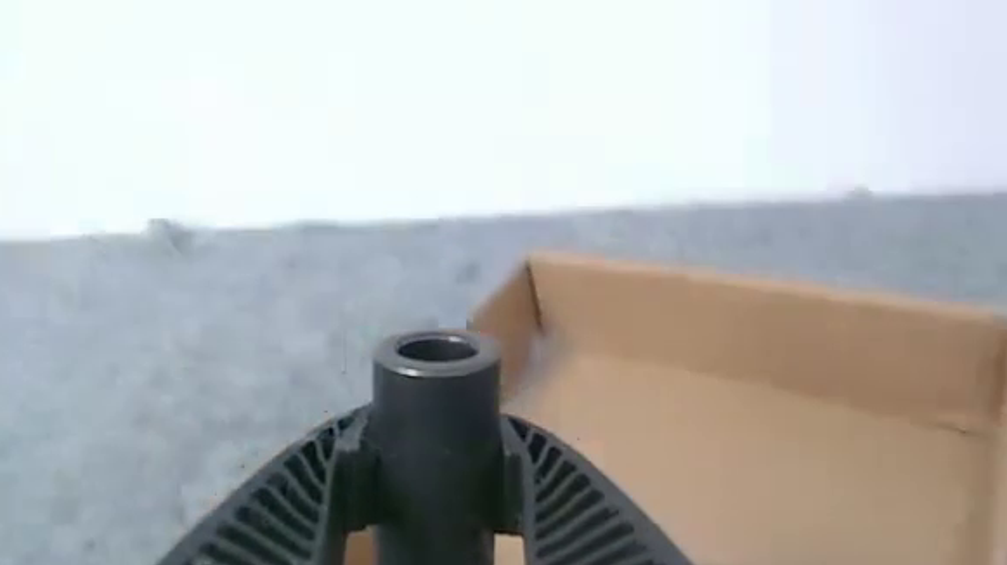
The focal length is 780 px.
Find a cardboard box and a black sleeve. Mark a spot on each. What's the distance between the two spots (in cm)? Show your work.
Cardboard box: pixel (780, 326), depth ~ 27.2 cm
Black sleeve: pixel (437, 448), depth ~ 11.2 cm
Offset across the image ~ 11.0 cm
Depth offset = 27.2 - 11.2 = 16.0 cm
Straight-line distance = sqrt(offset across the image**2 + depth offset**2) = sqrt(11.0**2 + 16.0**2) = 19.4 cm
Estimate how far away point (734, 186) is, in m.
0.407
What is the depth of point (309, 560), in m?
0.092
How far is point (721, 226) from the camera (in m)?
0.403
